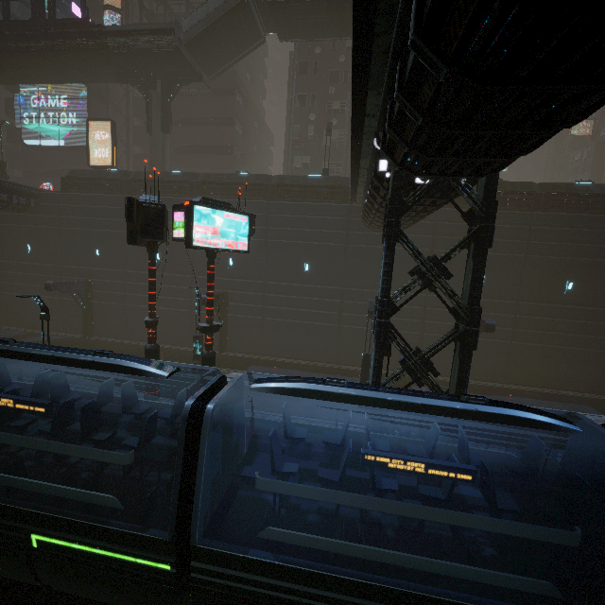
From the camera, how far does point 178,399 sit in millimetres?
7582

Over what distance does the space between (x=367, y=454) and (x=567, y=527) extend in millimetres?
3918

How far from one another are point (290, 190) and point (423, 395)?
19915 mm

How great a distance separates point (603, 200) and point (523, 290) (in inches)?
292

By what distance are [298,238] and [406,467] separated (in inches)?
746

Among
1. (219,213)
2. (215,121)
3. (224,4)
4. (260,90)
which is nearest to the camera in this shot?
(219,213)

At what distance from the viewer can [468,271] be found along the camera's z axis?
30.5 ft

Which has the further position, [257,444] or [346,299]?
[346,299]

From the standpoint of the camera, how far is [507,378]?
2166cm

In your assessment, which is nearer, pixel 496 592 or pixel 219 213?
pixel 496 592

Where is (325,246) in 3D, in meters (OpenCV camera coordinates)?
(1.70, -4.13, 22.23)

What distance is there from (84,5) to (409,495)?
3732cm

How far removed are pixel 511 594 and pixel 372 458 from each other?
4354 millimetres

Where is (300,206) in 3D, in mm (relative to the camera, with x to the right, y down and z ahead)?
(-173, -7028, 22156)

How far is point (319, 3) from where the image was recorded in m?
21.9

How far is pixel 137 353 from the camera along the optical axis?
897 inches

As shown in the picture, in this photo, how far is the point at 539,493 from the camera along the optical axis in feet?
21.1

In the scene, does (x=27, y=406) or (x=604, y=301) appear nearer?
(x=27, y=406)

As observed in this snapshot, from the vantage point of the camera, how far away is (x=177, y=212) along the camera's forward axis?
1021 cm

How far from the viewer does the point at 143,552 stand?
609 centimetres

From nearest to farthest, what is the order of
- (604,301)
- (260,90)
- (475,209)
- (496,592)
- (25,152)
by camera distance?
(496,592), (475,209), (604,301), (25,152), (260,90)

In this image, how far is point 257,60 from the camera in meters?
42.1

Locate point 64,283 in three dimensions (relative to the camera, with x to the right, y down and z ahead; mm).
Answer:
(-18126, -1477, 23062)
